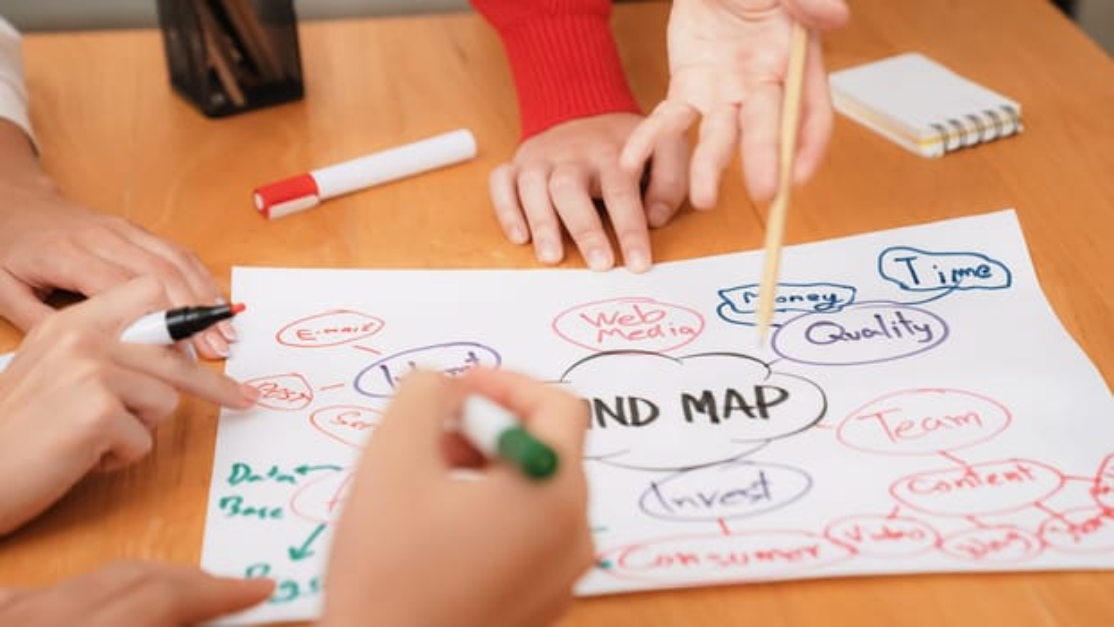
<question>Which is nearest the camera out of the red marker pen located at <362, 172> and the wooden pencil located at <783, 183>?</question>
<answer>The wooden pencil.</answer>
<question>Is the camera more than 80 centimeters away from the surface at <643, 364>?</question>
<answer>Yes.</answer>
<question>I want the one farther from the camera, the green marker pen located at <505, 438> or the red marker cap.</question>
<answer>The red marker cap.</answer>
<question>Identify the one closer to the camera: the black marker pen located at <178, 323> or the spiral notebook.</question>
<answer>The black marker pen.</answer>
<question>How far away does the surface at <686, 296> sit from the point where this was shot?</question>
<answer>107.7 centimeters.</answer>
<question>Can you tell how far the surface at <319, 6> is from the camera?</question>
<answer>153.8 centimeters.</answer>
